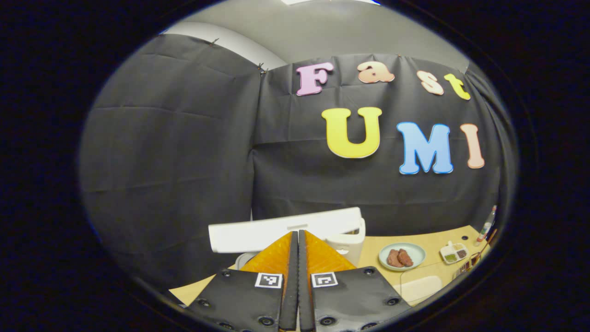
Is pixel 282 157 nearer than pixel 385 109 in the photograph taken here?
No

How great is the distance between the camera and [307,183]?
0.87 m

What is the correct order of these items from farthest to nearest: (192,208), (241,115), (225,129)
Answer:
(241,115) → (225,129) → (192,208)

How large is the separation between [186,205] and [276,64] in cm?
285.9

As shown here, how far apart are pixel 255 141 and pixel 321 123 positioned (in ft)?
1.71

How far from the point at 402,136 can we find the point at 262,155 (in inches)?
35.87

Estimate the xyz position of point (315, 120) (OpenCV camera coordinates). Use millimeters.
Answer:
(124, -342, 877)

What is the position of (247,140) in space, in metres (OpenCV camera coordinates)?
(-0.371, -0.239, 1.064)

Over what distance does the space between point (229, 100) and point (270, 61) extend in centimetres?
191.6

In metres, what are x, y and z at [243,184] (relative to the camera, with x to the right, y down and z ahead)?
(-0.384, 0.136, 1.028)

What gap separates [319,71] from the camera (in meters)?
0.88

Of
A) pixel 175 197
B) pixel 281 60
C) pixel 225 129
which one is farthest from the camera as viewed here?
pixel 281 60

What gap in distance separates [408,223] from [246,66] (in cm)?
177.9

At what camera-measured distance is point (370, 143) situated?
0.71 meters

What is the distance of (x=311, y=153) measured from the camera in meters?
0.87

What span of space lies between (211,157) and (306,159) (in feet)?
1.92

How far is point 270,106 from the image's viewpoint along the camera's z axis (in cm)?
106.5

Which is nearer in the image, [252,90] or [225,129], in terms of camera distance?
[225,129]

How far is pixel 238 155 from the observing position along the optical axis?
0.99 metres

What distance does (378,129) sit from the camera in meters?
0.68

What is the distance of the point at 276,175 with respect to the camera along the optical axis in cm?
97.0

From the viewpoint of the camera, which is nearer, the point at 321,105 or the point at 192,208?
the point at 192,208

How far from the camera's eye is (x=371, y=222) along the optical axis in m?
0.70
